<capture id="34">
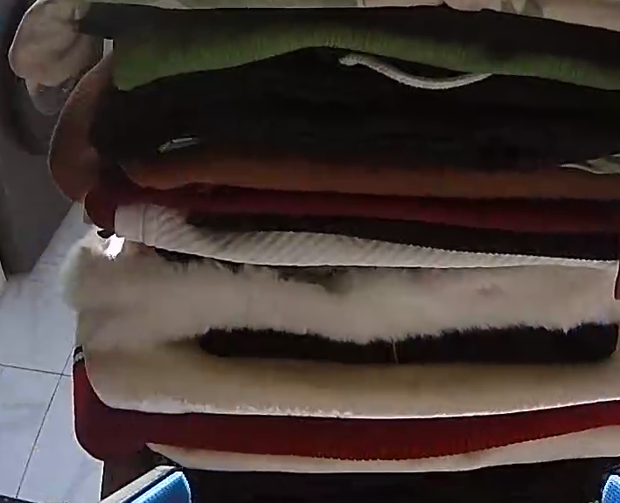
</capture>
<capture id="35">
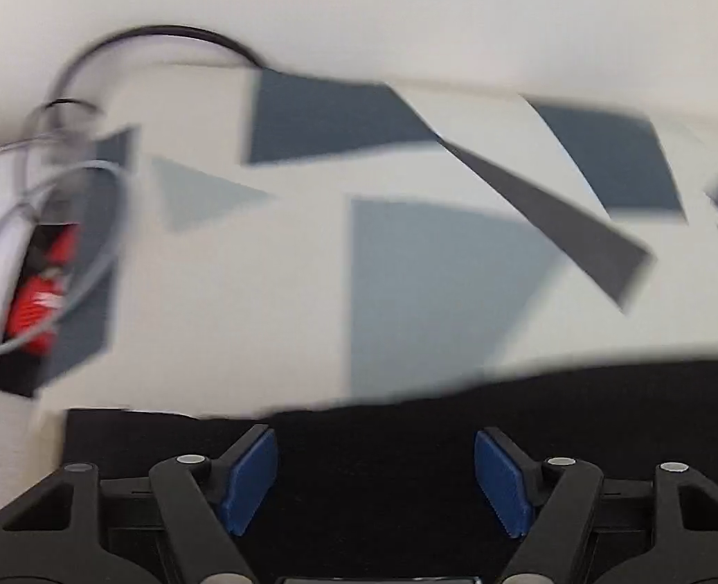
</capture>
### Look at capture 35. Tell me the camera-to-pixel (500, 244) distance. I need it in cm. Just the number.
23.4

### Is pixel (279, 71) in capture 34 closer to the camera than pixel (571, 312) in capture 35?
no

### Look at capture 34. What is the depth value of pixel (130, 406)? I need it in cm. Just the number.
40.6

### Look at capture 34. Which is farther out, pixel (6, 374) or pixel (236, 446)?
pixel (6, 374)

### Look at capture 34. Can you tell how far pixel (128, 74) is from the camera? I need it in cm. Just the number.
31.2

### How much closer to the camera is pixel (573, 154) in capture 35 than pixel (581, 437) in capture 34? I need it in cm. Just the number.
14.2

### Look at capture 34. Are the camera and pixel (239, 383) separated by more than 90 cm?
no

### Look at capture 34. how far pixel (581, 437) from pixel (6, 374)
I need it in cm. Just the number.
114.7

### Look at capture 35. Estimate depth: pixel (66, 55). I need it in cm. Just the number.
25.2

